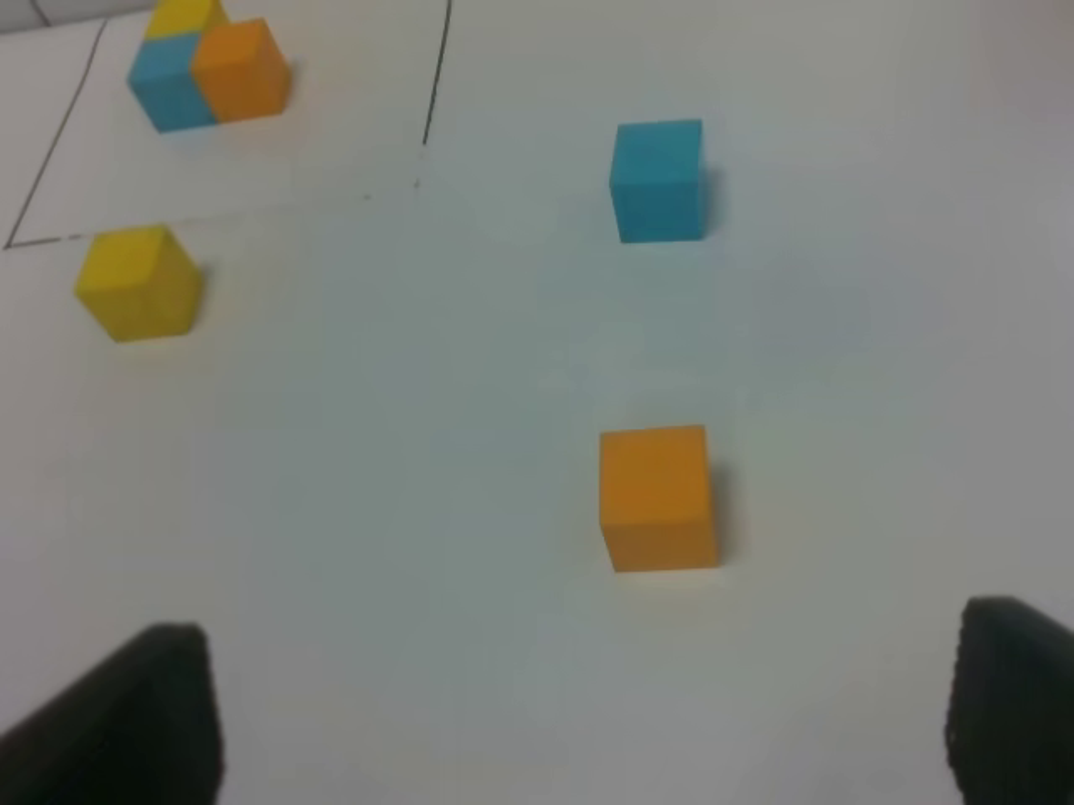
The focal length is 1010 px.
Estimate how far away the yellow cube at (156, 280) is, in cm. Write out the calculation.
Physical size: about 6.0 cm
Edges: (76, 292), (200, 275)
Size in the image = sqrt((200 - 76)^2 + (292 - 275)^2) = 125 px
Depth = focal length * physical size / size in the image = 1010 * 6.0 / 125 = 48.5 cm
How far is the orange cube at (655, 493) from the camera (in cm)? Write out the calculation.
Physical size: about 5.2 cm
Edges: (650, 430), (661, 569)
Size in the image = sqrt((661 - 650)^2 + (569 - 430)^2) = 139 px
Depth = focal length * physical size / size in the image = 1010 * 5.2 / 139 = 37.8 cm
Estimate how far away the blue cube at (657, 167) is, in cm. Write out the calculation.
Physical size: about 5.4 cm
Edges: (655, 124), (661, 241)
Size in the image = sqrt((661 - 655)^2 + (241 - 124)^2) = 117 px
Depth = focal length * physical size / size in the image = 1010 * 5.4 / 117 = 46.6 cm
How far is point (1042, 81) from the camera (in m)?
0.501
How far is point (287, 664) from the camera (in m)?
0.387
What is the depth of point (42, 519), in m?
0.454
